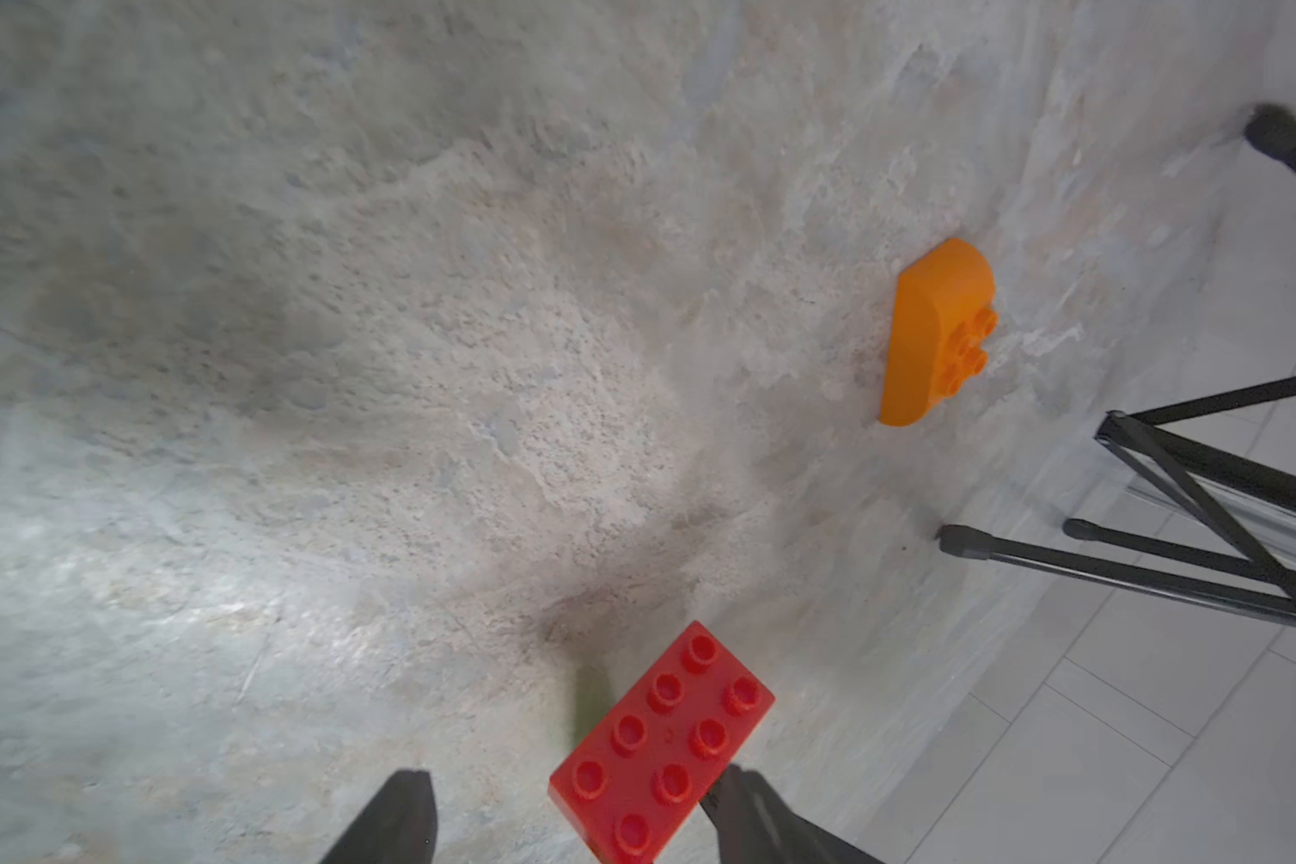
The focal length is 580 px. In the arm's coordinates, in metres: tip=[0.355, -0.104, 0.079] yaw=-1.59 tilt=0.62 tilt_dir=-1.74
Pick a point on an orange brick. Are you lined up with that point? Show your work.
Orange brick: at (933, 335)
Going straight down, the gripper lands at: (425, 560)
Error right in the picture ≈ 0.181 m
Error up in the picture ≈ 0.021 m
Picture right, in the arm's axes = (cos(yaw), sin(yaw)) = (cos(-1.59), sin(-1.59)) = (-0.019, -1.000)
Picture up, in the arm's axes = (-sin(yaw), cos(yaw)) = (1.000, -0.019)
Move = error right * picture right + error up * picture up = 0.181 * (-0.019, -1.000) + 0.021 * (1.000, -0.019) = (0.018, -0.181) m
Goal = tip + move = (0.355, -0.104) + (0.018, -0.181) = (0.373, -0.285) m
Length of the move = sqrt(0.018^2 + (-0.181)^2) = 0.182 m
Lined up (within 0.02 m)? 0.182 >= 0.02, so no
